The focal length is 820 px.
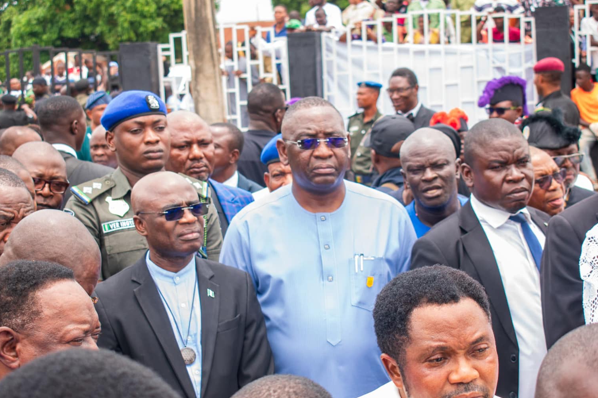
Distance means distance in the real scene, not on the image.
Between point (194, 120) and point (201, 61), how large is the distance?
4821 millimetres

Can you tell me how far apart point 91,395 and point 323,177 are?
302cm

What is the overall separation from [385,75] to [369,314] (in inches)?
337

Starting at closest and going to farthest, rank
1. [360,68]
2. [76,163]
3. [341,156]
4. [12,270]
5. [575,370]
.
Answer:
[575,370]
[12,270]
[341,156]
[76,163]
[360,68]

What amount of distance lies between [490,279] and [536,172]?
1.42m

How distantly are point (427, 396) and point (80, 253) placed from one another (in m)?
1.46

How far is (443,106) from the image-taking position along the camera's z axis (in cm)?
1198

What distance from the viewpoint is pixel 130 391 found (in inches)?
43.1

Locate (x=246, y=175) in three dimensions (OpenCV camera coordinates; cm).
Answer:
(-47, -20, 727)

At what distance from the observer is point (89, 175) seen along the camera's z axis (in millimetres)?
5620

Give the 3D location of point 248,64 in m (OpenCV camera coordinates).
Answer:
(-0.75, -1.99, 12.13)

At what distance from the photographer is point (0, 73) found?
78.4ft

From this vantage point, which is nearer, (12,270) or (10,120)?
(12,270)

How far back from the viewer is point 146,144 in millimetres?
4736

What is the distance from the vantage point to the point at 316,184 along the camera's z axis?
4.05 metres

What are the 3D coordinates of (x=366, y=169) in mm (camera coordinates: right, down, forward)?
(604, -265, 7334)

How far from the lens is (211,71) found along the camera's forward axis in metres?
10.3

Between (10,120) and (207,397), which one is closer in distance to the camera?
(207,397)

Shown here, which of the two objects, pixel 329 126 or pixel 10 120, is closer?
pixel 329 126

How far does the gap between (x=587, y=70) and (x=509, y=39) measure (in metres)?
1.55

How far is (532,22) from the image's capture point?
11.7 meters

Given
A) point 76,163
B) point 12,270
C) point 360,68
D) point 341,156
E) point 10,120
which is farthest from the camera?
point 360,68

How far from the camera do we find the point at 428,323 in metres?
2.86
